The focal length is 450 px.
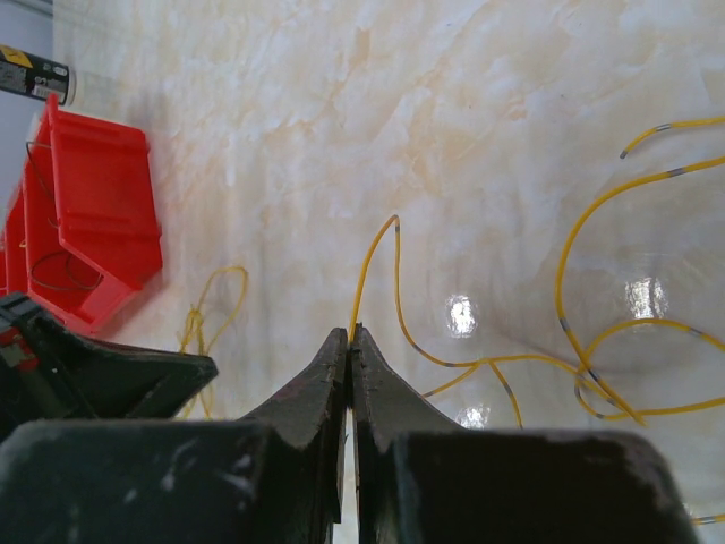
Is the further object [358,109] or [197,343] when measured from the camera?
[197,343]

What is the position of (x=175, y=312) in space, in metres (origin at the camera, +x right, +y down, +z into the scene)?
(-0.158, 0.031, 0.372)

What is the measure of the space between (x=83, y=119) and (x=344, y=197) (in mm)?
294

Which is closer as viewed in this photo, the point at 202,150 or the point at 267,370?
the point at 267,370

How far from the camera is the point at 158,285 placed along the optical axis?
39.8 centimetres

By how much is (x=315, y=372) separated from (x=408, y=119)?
0.462ft

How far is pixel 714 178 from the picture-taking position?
12.5cm

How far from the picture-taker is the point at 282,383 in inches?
10.48

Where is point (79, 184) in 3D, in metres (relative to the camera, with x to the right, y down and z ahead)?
(-0.230, -0.075, 0.358)

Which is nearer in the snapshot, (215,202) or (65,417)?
(65,417)

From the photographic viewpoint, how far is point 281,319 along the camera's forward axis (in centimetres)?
26.7

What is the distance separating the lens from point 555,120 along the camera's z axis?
15.6cm

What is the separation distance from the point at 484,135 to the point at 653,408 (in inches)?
4.42

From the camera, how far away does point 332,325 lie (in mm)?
236

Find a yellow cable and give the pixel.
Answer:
[361, 280]

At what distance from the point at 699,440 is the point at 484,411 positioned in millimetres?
69

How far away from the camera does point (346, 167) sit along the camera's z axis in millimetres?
231

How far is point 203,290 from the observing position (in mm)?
337
